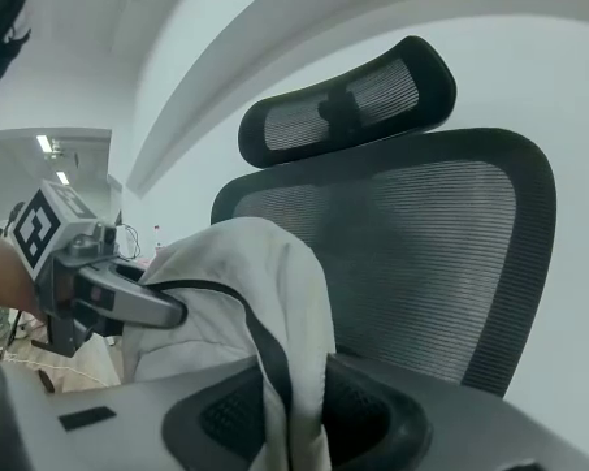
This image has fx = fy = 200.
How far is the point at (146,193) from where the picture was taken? 1.314 m
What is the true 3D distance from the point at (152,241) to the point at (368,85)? 1.447 m
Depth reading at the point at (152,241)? 1.184 m
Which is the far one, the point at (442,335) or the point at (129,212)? the point at (129,212)
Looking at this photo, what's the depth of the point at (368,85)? 0.246 m
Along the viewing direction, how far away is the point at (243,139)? 0.361 m
